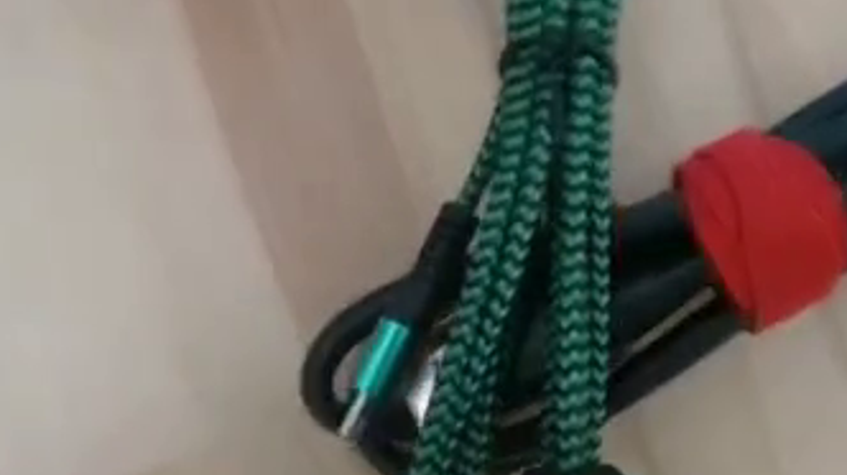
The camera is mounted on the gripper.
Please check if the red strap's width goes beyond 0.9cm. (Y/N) Y
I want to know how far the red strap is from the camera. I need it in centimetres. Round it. roughly 11cm
